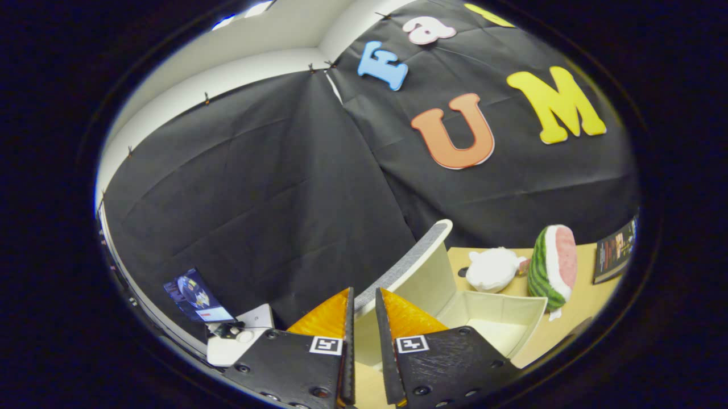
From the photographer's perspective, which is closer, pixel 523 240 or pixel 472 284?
pixel 472 284

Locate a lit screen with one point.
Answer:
(196, 298)

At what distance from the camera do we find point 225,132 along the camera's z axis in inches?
26.34

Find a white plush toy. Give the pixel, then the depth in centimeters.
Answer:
[492,270], 37.5 centimeters

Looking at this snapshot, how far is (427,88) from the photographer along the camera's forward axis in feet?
2.014

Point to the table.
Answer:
[577,315]

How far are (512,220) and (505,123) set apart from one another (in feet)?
1.413

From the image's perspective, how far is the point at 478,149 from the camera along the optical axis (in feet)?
1.933

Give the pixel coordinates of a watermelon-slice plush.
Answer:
(554, 267)

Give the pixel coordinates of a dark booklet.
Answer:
[614,255]

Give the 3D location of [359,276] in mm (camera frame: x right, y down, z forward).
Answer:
(-51, 401, 859)

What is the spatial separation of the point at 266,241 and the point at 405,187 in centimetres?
75.7

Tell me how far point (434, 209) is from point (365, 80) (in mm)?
937

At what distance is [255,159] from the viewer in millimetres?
749

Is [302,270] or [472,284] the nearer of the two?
[472,284]

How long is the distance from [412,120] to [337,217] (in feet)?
2.123

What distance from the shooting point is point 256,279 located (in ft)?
2.298

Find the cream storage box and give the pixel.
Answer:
(515, 332)

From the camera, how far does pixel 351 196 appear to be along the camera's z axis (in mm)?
902

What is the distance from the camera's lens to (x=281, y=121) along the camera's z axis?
2.660 ft

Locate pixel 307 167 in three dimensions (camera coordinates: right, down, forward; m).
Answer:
(-0.304, -0.227, 0.854)

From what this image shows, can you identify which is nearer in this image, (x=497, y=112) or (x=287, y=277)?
(x=497, y=112)

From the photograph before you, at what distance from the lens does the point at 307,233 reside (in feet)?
2.700
